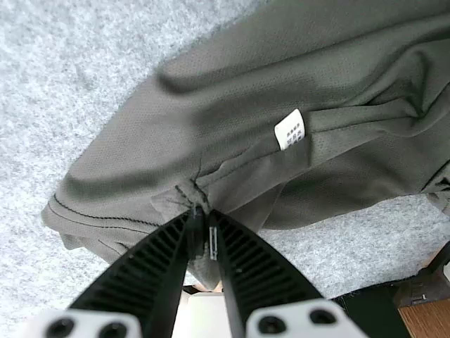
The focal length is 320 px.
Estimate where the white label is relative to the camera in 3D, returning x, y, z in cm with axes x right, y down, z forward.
(3.8, -1.8, 16.7)
